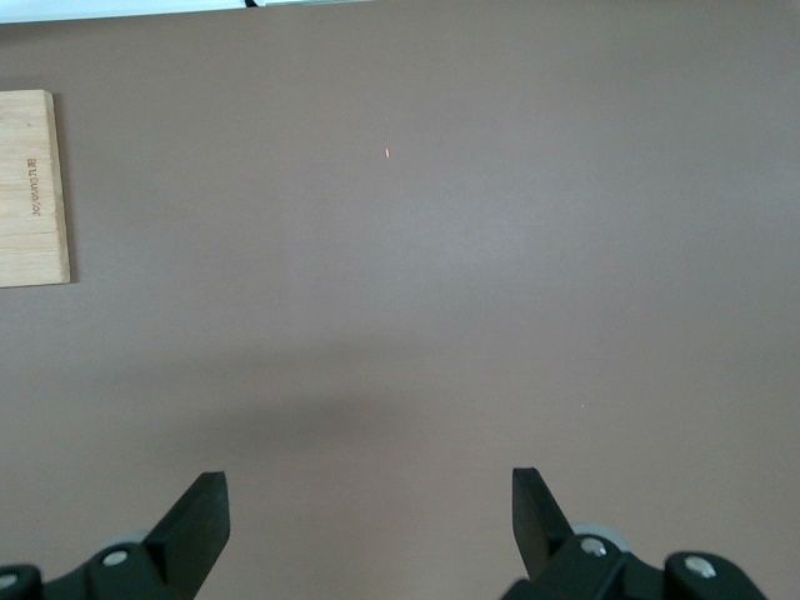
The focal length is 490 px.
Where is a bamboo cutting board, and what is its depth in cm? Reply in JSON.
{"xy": [34, 259], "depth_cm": 59.6}
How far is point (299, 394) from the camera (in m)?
0.626
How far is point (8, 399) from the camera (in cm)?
62.1
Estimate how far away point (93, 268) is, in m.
0.614
